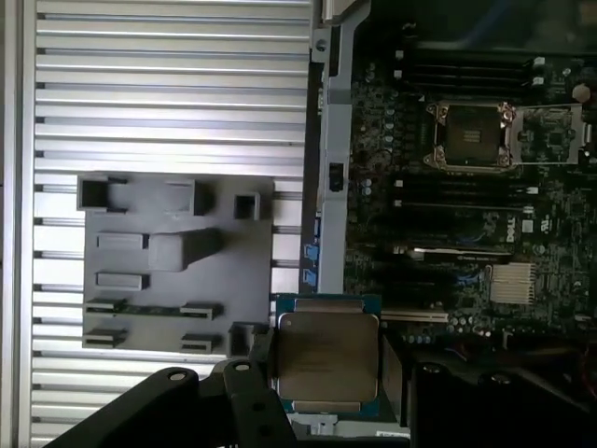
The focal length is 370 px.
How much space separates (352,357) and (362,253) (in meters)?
0.26

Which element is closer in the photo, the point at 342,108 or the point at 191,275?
the point at 342,108

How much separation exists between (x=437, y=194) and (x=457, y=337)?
15.9 centimetres

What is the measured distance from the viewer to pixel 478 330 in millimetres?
408

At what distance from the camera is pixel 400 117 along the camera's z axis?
1.314ft

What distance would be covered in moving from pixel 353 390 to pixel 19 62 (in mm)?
520

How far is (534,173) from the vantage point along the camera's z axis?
0.40 meters

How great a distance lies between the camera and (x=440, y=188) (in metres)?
0.40

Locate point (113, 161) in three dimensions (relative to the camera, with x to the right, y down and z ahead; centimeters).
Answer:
(-21.8, -7.8, 43.0)

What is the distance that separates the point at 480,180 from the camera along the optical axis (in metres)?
0.40

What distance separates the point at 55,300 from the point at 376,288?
380mm

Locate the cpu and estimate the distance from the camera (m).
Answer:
(326, 360), 0.157 m

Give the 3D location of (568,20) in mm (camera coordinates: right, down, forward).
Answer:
(248, -192, 336)

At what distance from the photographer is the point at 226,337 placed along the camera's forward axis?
1.283ft

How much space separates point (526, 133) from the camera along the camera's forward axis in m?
0.40

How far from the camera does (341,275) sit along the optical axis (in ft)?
0.84

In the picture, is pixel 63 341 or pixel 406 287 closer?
pixel 406 287
